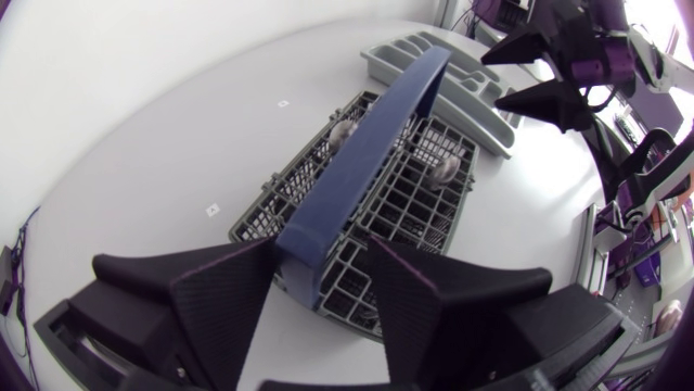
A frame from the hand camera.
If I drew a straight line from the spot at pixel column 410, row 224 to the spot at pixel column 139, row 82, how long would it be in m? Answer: 0.614 m
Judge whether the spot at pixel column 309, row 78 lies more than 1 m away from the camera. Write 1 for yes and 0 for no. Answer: 0
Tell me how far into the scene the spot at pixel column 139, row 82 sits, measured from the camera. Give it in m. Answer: 0.400 m
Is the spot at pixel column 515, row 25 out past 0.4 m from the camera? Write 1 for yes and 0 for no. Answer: 1
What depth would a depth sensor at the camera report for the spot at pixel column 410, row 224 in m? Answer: 0.185 m
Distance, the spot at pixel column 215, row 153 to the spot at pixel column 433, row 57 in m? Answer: 0.345 m
